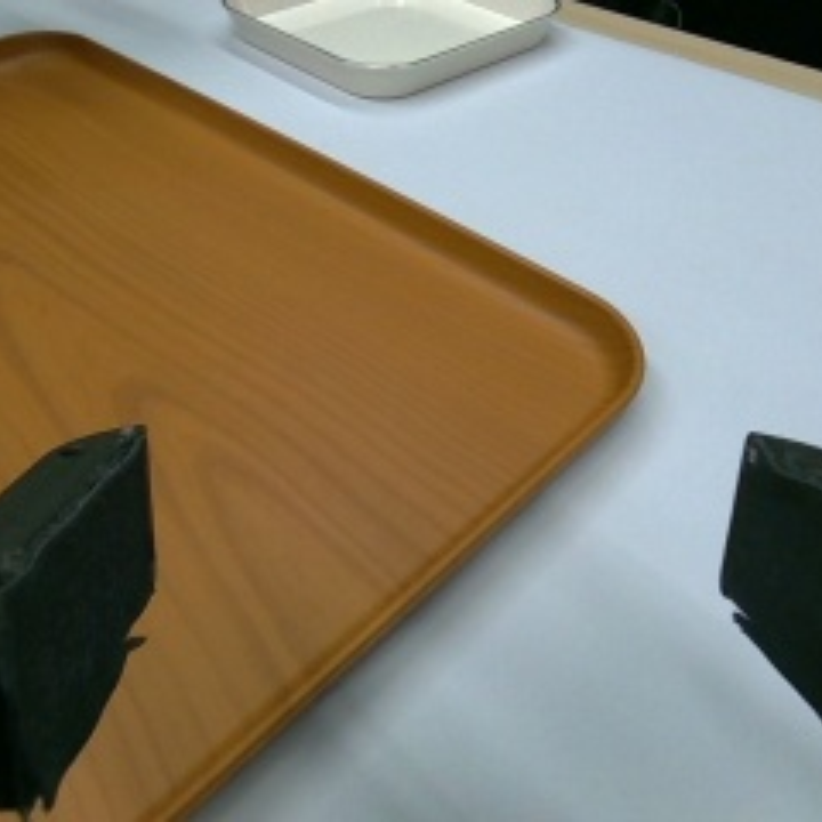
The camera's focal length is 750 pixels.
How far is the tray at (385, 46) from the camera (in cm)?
40.5
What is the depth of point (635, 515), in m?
0.198
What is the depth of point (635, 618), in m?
0.178
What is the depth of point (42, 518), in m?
0.073
